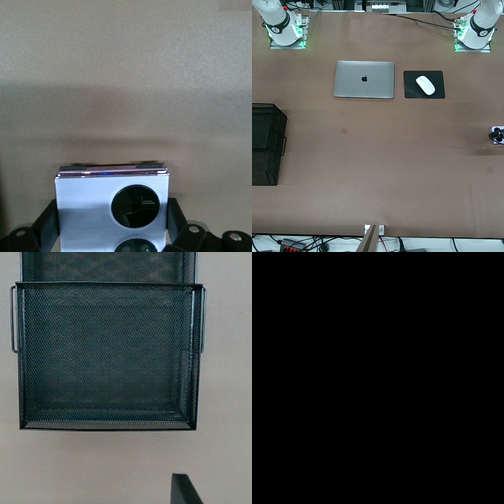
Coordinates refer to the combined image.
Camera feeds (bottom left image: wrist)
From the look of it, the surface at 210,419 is 611 millimeters from the camera.
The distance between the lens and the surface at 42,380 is 567 millimeters.
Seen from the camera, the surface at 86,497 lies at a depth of 612 millimeters.
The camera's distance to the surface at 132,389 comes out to 587 millimeters.
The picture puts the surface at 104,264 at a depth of 546 millimeters.
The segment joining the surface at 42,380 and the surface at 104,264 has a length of 237 millimeters.
